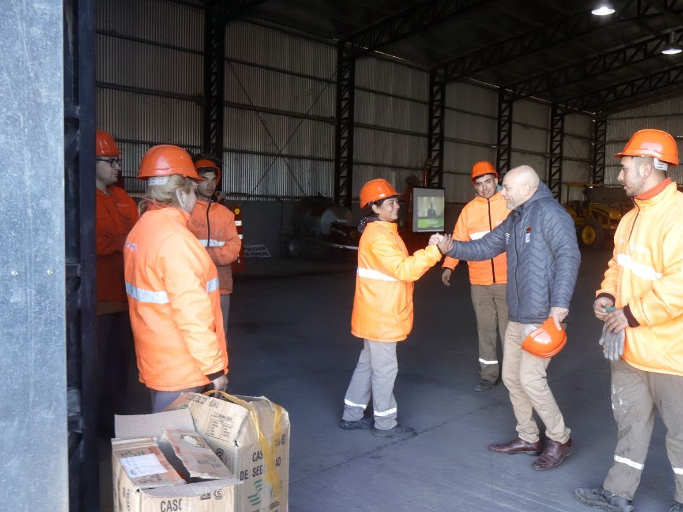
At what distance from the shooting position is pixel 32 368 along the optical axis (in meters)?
1.98

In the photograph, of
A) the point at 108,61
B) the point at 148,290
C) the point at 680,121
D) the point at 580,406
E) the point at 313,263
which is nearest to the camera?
the point at 148,290

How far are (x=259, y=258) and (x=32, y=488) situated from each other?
14.8m

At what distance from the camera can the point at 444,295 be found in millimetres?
11635

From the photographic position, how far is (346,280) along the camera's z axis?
13.6m

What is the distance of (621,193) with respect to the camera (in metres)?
29.7

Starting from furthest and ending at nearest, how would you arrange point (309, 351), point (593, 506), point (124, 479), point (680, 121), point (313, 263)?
point (680, 121) → point (313, 263) → point (309, 351) → point (593, 506) → point (124, 479)

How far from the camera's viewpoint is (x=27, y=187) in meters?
1.92

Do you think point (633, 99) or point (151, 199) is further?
point (633, 99)

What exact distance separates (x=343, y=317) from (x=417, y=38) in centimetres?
1280

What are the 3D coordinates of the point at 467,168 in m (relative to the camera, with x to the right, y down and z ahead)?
(4.64, -3.22, 23.89)

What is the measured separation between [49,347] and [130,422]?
2.05ft

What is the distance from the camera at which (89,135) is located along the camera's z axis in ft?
7.80

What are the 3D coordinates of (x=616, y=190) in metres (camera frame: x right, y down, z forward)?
(12.75, -3.06, 30.01)

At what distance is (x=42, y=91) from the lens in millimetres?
1936

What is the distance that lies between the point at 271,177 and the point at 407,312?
13.6 metres

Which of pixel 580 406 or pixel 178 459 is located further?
pixel 580 406

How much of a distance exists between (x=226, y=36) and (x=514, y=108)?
13.7 m

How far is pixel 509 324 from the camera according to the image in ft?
14.1

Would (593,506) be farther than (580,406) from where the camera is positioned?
No

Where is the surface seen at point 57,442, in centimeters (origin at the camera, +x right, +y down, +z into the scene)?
(-91, 60, 208)

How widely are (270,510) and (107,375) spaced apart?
223 centimetres

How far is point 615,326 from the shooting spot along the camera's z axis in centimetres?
327
